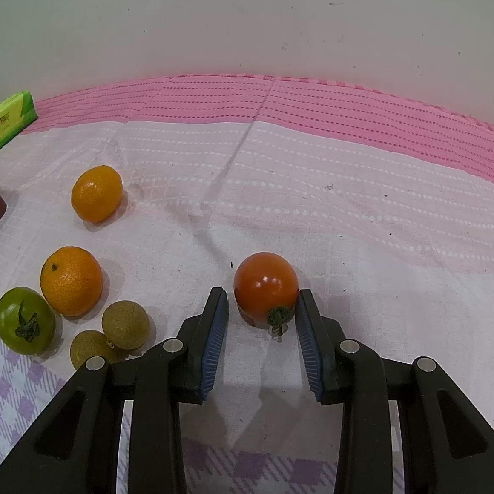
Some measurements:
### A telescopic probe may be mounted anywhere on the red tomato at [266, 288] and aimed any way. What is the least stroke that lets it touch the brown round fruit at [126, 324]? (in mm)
41 mm.

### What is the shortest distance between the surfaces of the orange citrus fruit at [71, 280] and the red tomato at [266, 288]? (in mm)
73 mm.

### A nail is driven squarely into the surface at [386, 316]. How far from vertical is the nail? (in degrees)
0 degrees.

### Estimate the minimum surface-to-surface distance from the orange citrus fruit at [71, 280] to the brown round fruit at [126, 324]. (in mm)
19 mm.

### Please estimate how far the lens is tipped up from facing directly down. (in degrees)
35 degrees.

